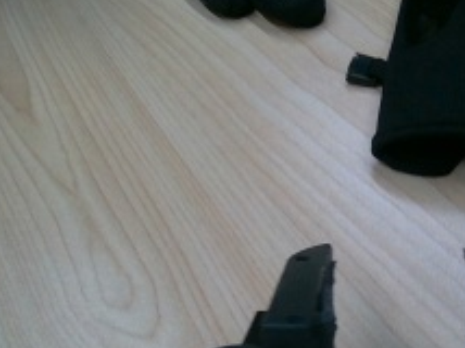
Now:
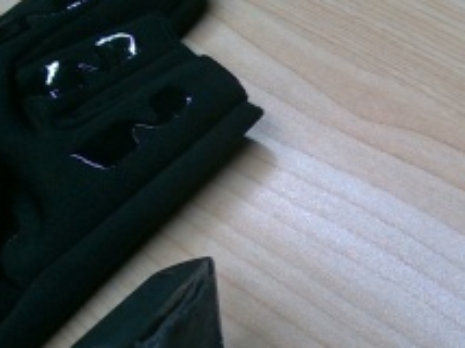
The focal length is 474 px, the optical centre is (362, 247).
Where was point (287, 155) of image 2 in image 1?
out of view
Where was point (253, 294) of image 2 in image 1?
out of view
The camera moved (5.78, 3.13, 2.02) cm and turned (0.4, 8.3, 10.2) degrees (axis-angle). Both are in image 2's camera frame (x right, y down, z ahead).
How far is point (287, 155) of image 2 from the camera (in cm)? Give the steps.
Match in image 1: out of view, so can't triangulate
Estimated depth: about 13.0 cm
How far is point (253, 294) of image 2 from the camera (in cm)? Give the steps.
Match in image 1: out of view, so can't triangulate
Estimated depth: about 11.0 cm
